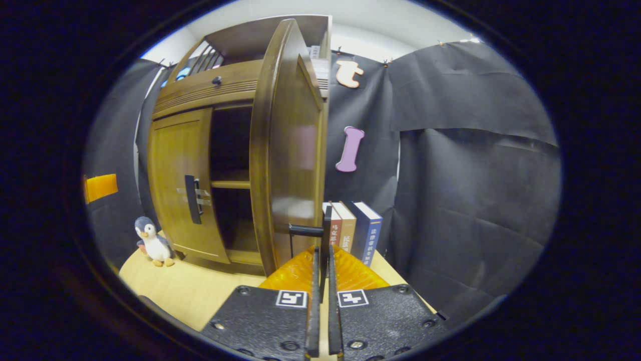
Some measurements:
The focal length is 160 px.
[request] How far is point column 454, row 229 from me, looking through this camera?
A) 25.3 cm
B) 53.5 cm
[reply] B
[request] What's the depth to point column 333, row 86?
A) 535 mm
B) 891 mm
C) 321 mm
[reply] B
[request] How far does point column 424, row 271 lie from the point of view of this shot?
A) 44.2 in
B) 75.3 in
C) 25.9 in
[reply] C
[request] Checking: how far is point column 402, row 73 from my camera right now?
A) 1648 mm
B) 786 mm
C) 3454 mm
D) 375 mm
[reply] B
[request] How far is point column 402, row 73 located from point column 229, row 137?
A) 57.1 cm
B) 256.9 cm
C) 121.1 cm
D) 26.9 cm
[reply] C
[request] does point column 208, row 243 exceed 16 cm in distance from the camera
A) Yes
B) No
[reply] A
